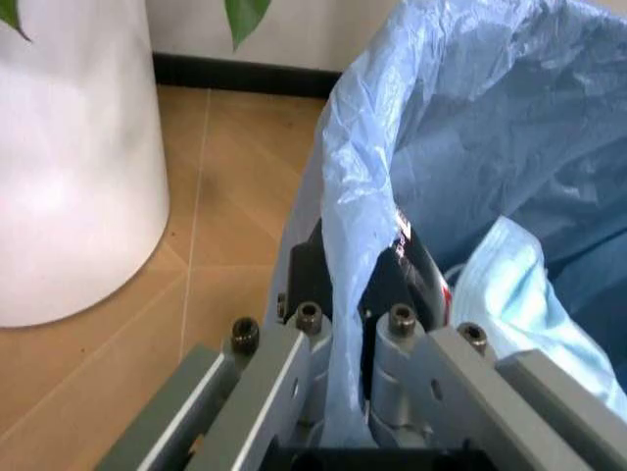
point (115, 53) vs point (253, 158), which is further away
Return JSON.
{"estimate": "point (253, 158)"}
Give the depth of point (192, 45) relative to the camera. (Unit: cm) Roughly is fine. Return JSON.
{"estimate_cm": 79}
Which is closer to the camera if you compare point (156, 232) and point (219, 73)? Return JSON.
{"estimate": "point (156, 232)"}
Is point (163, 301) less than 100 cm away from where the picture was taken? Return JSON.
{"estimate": true}
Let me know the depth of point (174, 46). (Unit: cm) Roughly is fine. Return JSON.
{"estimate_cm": 78}
